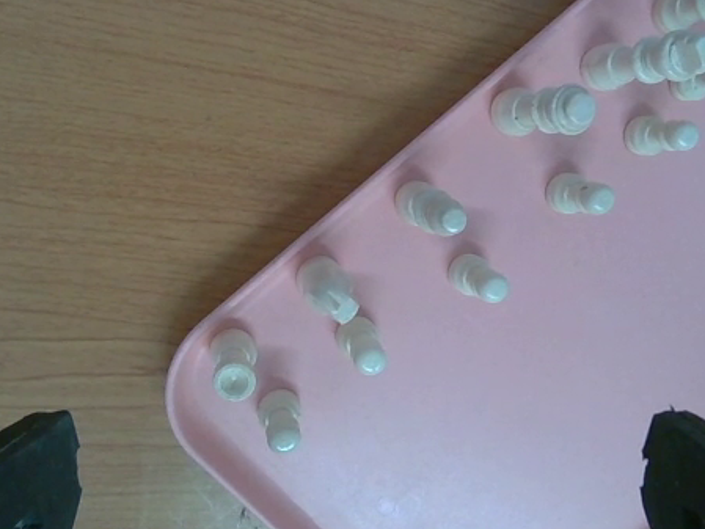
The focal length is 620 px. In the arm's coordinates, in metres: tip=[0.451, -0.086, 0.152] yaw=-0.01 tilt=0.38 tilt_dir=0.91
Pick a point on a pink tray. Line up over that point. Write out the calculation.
Pink tray: pixel (520, 479)
Spot straight below the gripper: (274, 278)
Offset right in the image: about 0.103 m
Offset up in the image: about -0.094 m
Image right, in the arm's axes = (cos(yaw), sin(yaw)) = (cos(-0.01), sin(-0.01)) = (1.000, -0.010)
Image up, in the arm's axes = (-sin(yaw), cos(yaw)) = (0.010, 1.000)
Move = offset right * image right + offset up * image up = 0.103 * (1.000, -0.010) + (-0.094) * (0.010, 1.000) = (0.102, -0.095) m
Target = tip + move = (0.451, -0.086) + (0.102, -0.095) = (0.553, -0.181) m
Distance to move = sqrt(0.102^2 + (-0.095)^2) = 0.139 m
Already lined up (within 0.02 m)? 0.139 >= 0.02, so no
